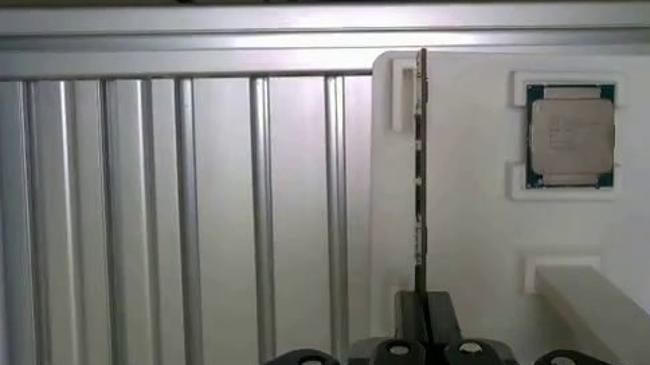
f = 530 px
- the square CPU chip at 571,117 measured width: 1.7 inches
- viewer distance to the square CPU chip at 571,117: 10.2 inches
